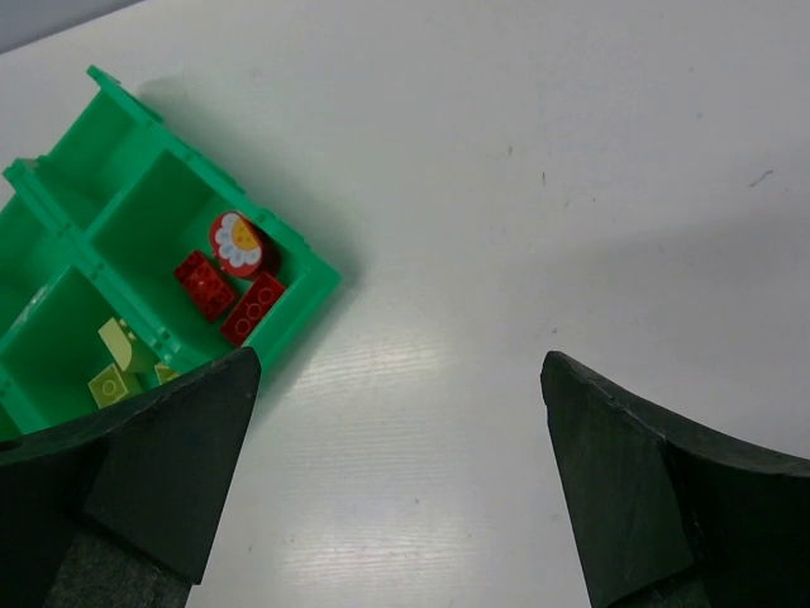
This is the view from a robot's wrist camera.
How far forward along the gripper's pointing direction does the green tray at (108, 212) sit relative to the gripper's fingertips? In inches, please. 8.9
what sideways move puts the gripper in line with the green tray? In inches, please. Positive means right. -9.6
